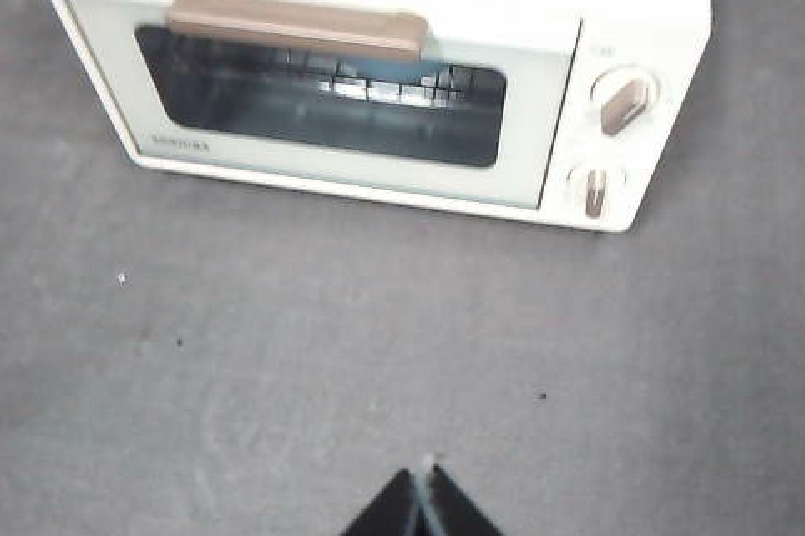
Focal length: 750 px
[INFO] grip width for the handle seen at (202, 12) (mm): 23
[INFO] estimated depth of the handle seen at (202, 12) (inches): 15.3
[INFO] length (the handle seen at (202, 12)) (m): 0.132
